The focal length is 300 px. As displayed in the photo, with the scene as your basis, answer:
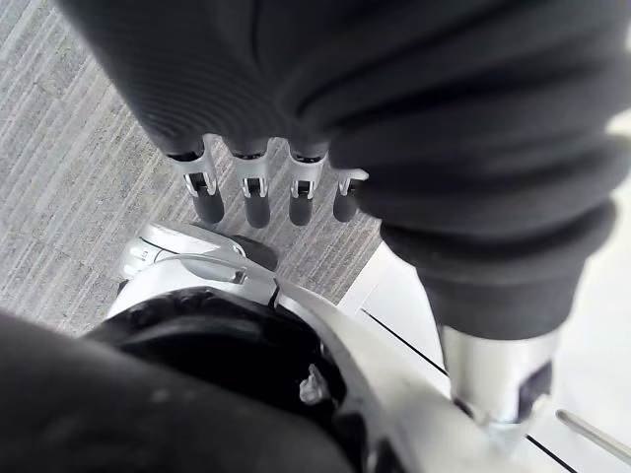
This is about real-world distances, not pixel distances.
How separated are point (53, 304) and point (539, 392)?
690 millimetres

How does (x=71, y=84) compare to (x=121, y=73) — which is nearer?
(x=121, y=73)

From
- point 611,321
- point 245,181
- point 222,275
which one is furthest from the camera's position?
point 611,321

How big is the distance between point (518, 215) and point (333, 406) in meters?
0.068

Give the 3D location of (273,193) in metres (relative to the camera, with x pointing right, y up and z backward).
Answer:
(-0.100, 0.103, -0.595)

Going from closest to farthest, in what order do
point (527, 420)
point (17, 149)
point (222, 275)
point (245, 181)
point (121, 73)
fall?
1. point (121, 73)
2. point (527, 420)
3. point (245, 181)
4. point (222, 275)
5. point (17, 149)

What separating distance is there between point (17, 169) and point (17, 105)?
99mm

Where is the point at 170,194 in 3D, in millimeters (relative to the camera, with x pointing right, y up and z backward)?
(-275, 90, -535)

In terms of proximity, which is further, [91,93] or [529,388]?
[91,93]

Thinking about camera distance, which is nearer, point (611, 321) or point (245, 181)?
point (245, 181)

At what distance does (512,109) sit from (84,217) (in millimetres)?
634

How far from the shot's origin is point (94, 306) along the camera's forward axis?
53.4 cm

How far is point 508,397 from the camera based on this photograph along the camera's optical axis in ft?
0.260

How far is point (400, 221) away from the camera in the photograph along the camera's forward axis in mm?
69

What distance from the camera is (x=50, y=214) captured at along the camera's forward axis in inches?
19.53

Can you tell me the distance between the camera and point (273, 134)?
0.089 m

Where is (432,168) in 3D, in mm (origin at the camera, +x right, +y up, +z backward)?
(22, 15, -60)

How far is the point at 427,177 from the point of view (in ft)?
0.202

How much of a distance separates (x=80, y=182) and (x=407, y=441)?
2.044 ft

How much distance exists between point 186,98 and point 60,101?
59.0cm

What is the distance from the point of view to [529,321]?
0.067m

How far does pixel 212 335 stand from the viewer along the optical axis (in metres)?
0.118

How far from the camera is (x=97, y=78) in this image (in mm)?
483
